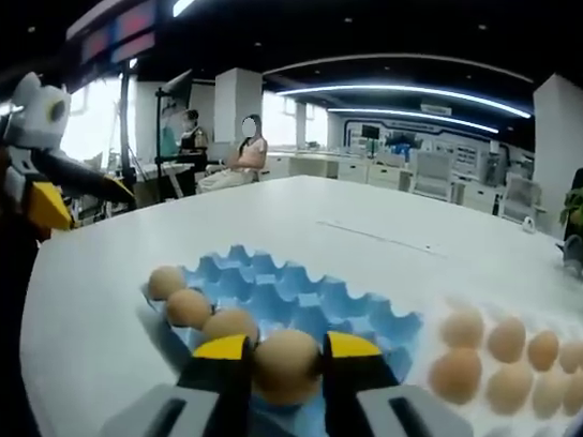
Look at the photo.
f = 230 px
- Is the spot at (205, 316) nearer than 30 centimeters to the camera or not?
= yes
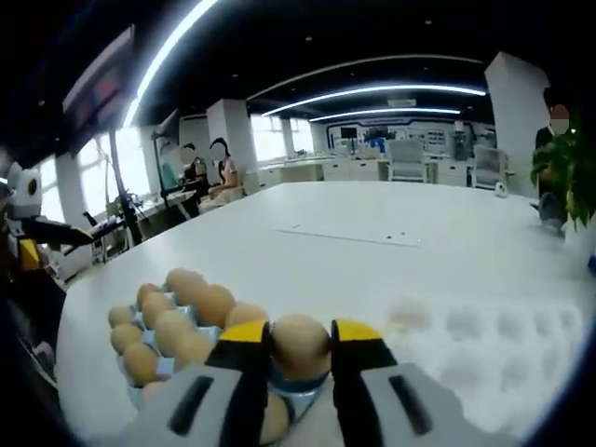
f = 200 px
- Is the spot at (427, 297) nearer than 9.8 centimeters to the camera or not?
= no
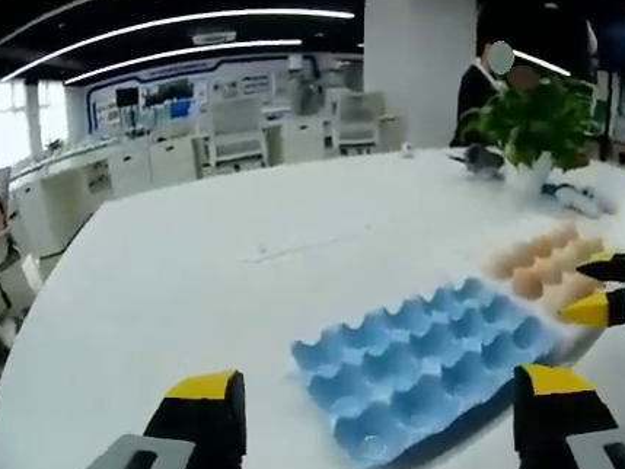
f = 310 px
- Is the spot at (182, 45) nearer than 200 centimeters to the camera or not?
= no
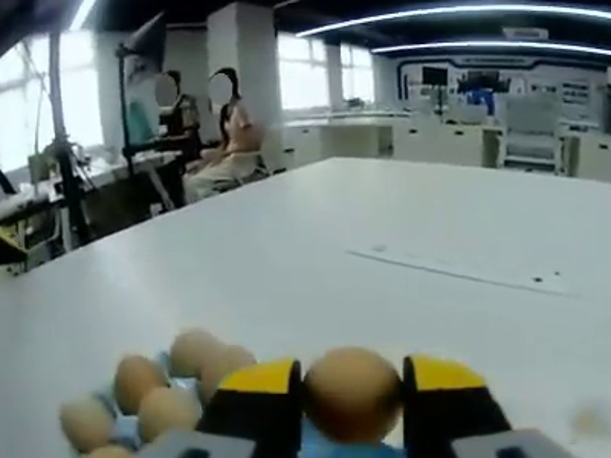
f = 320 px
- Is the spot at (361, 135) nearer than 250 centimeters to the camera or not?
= no
